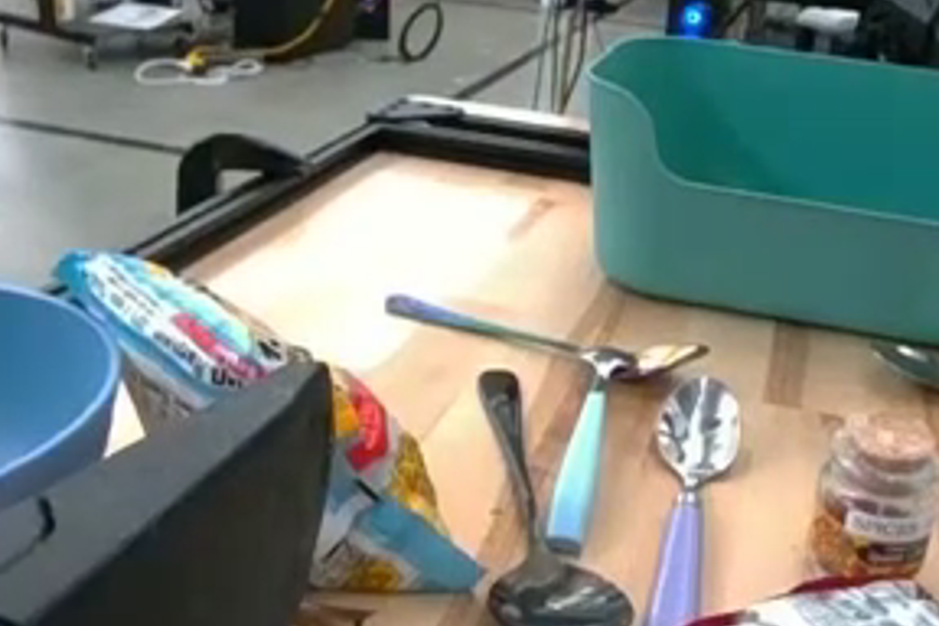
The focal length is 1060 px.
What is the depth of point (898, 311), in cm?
52.1
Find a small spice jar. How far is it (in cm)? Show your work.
Pixel: (881, 474)
Edges: (821, 488), (937, 505)
Apparent size = sqrt((937 - 821)^2 + (505 - 488)^2) = 117 px
True size: about 3.9 cm
Distance from the camera = focal length * true size / apparent size = 1060 * 3.9 / 117 = 35.3 cm
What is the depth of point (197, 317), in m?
0.338
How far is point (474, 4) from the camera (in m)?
5.183
